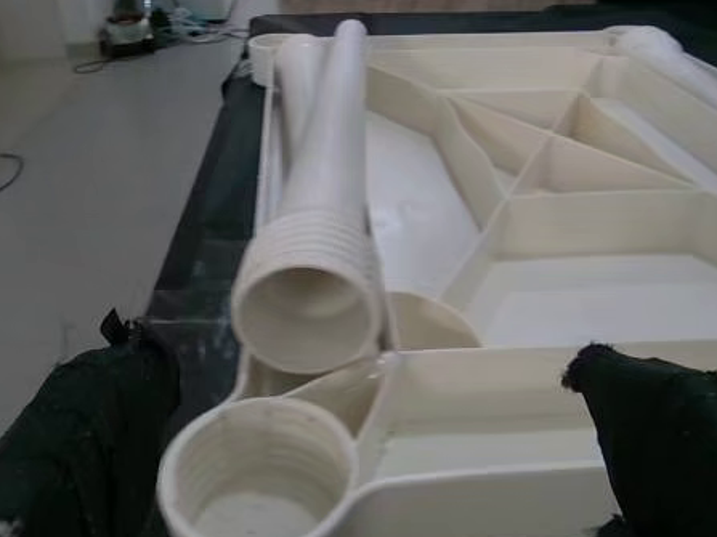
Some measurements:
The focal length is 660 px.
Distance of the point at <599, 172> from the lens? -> 381 mm.
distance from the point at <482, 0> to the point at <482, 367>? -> 1048 mm.
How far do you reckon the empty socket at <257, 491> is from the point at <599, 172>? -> 282 mm.
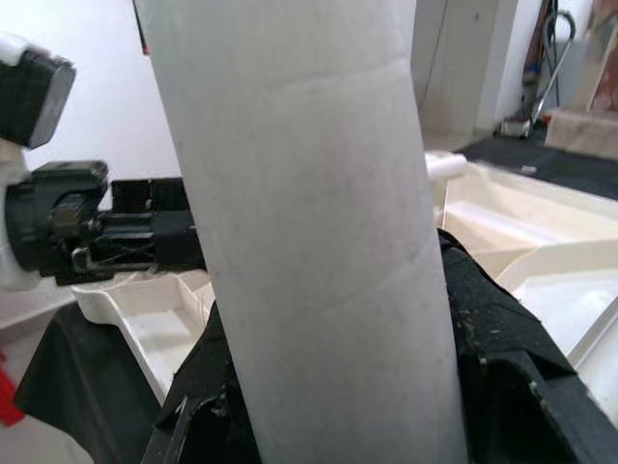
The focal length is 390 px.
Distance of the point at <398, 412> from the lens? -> 54 mm.
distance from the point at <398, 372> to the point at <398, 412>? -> 6 mm.
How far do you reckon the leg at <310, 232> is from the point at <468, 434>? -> 41 mm.
